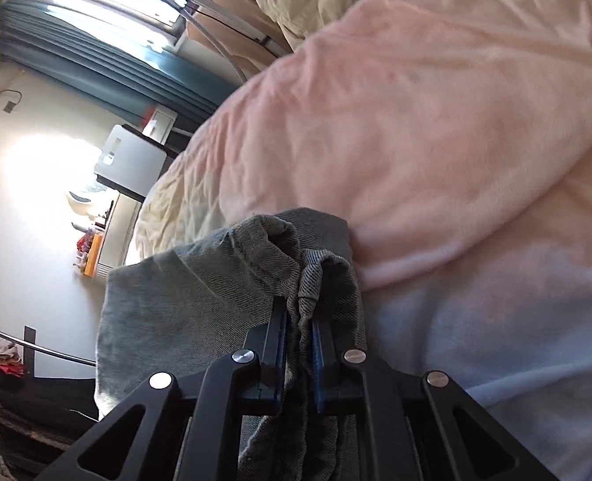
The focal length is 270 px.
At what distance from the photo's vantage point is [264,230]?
12.9 centimetres

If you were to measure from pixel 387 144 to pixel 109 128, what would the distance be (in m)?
2.07

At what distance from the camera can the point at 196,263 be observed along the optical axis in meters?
0.16

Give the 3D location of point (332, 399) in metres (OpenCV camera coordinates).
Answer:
(0.010, 0.045, 0.067)

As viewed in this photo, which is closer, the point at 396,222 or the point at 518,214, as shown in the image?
the point at 518,214

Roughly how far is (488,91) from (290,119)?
17.0 centimetres

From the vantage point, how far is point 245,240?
13.0 cm

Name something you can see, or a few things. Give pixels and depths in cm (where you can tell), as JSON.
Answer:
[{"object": "jeans", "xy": [201, 304]}, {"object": "clothes rack", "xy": [16, 361]}, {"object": "pink blanket", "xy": [444, 123], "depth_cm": 12.0}, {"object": "white cabinet", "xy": [130, 162], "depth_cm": 110.2}]

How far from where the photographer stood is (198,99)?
1414 mm

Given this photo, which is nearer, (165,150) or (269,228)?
(269,228)

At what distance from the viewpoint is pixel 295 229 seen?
136 millimetres

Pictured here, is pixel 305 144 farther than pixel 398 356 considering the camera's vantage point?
Yes

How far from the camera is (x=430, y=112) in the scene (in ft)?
0.42

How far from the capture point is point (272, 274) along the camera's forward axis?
130 mm

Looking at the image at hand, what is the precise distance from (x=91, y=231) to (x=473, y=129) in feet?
5.39

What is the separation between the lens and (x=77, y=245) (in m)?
1.26

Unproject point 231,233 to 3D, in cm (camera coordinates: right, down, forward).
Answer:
(-3.3, -0.3, 13.5)

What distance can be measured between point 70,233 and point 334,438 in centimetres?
183.9
